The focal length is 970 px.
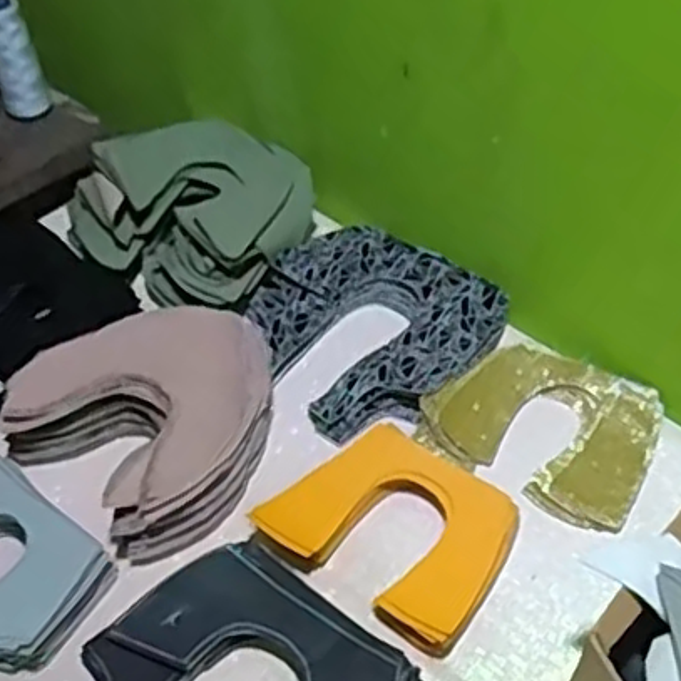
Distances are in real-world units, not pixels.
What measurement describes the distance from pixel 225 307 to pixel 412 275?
15.6 cm

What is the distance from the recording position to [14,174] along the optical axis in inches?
37.94

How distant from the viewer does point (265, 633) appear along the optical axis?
588mm

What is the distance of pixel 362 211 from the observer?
0.899 metres

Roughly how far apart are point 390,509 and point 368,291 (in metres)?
0.212

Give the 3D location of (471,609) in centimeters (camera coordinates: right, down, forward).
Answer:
(8.5, 17.5, 61.2)

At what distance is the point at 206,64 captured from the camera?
3.127 ft

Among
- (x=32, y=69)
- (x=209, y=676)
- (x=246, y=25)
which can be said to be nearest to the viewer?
(x=209, y=676)

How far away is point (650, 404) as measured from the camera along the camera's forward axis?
71.9 cm

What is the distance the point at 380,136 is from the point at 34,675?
0.501 meters

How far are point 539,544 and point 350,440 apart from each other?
158 millimetres

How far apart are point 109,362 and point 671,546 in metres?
0.413

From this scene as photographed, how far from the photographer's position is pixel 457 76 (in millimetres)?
730

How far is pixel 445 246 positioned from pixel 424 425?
7.26 inches

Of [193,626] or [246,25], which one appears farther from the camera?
[246,25]

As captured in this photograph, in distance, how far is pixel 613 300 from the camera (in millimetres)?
732

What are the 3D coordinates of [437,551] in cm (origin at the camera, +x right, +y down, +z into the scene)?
(6.5, 14.1, 63.3)

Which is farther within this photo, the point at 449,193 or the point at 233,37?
the point at 233,37

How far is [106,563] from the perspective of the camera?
2.066 ft

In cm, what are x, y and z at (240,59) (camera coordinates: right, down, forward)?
(-8.6, -23.6, 90.0)

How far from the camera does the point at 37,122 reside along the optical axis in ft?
3.320

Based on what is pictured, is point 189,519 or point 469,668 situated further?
point 189,519

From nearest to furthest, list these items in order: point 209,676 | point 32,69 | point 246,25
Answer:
1. point 209,676
2. point 246,25
3. point 32,69
